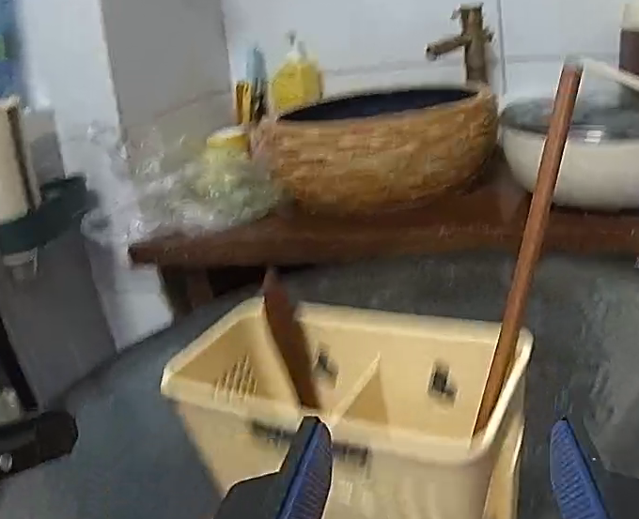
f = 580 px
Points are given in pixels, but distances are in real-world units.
* **the point at 260,28–the point at 231,117 distance:** 20.7cm
* **front-most of the point at 87,389, the point at 204,83:** the point at 87,389
* **measured depth of the point at 231,117:** 126.1cm
* **the point at 588,51 range from camera:** 99.0cm
